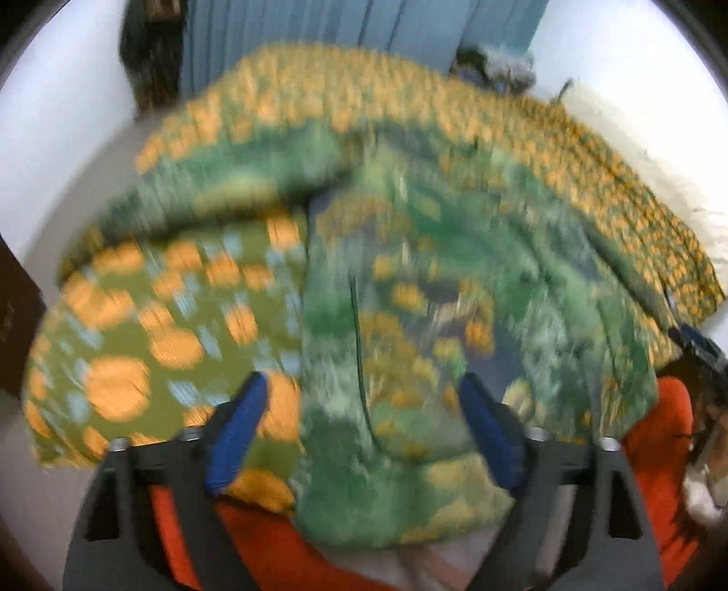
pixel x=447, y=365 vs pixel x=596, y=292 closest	Pixel x=447, y=365.
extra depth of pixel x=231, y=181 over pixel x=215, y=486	8 in.
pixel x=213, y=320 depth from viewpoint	9 in.
